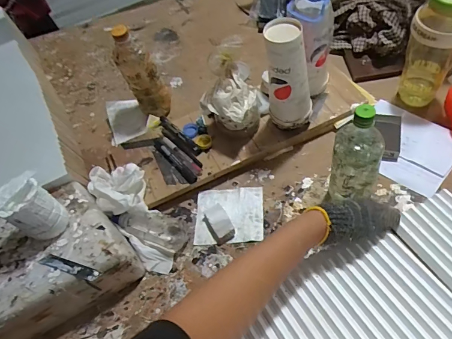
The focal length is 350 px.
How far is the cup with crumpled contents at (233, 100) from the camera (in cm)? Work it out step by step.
Edge pixels: (211, 87), (257, 126)
Actual span ≈ 11.7 cm
Span in pixels = √((257 − 211)² + (126 − 87)²) = 60 px
Distance = focal length × actual span / span in pixels = 350 × 11.7 / 60 = 68.2 cm
